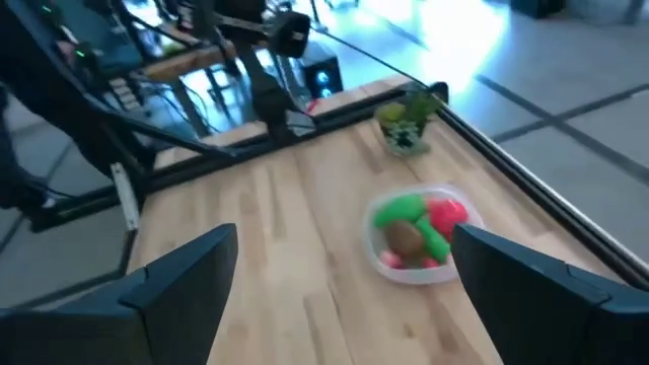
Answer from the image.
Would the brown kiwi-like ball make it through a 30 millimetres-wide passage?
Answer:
No.
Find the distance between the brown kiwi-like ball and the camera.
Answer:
485 millimetres.
